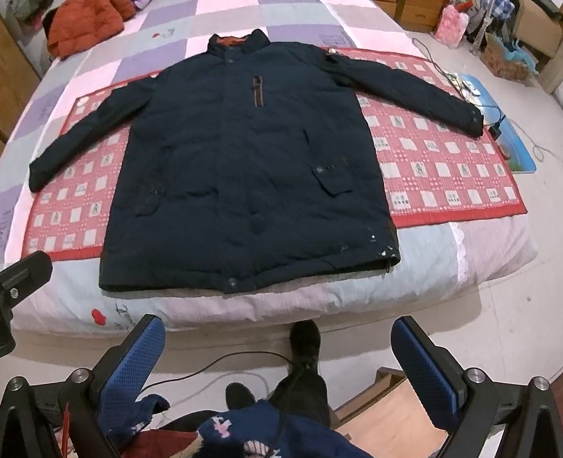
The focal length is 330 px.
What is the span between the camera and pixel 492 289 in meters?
0.958

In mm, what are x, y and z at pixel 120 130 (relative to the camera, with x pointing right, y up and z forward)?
(-450, 279, 733)

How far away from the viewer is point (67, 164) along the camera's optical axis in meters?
0.704

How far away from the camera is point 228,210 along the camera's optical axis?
56.1 cm

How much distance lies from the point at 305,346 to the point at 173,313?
465 mm

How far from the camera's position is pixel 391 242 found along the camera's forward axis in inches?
19.87

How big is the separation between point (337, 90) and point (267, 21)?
0.515m

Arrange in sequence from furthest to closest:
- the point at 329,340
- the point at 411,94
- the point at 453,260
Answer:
the point at 329,340, the point at 411,94, the point at 453,260

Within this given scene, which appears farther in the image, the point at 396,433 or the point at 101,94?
the point at 101,94

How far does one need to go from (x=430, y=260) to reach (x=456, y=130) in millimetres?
392

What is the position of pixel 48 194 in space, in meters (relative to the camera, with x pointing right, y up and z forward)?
(-0.653, 0.106, 0.663)

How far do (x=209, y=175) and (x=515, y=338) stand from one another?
4.005 ft

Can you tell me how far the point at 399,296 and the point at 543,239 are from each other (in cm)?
117.8

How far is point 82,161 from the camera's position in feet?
2.302

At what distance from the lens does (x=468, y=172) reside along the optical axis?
60.4cm

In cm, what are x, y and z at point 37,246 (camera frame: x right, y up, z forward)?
(-62.4, -3.4, 58.8)

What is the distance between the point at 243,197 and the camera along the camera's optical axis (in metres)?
0.569

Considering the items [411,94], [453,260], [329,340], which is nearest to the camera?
[453,260]

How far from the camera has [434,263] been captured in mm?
517

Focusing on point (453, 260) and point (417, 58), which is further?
point (417, 58)

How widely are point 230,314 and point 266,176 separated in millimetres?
270

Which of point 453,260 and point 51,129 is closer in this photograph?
point 453,260

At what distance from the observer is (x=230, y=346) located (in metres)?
0.925
